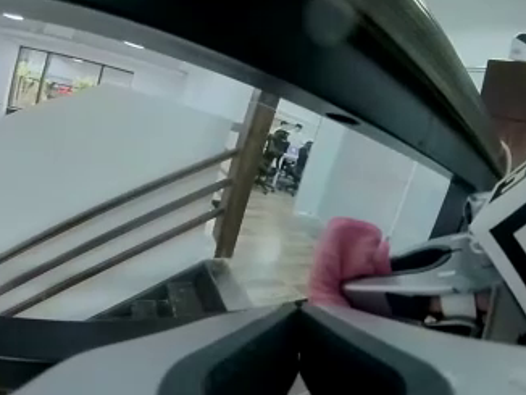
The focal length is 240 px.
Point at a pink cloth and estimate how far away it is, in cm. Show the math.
Position in the image: (350, 249)
Edges: (315, 260), (389, 264)
Size in pixels = sqrt((389 - 315)^2 + (264 - 260)^2) = 74 px
Real size: about 5.8 cm
Distance = focal length * real size / size in pixels = 240 * 5.8 / 74 = 18.8 cm
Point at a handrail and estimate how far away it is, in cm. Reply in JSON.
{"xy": [166, 179], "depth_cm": 126.7}
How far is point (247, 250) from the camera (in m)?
1.79
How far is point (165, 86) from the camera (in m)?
5.32
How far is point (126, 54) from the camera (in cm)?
451.4
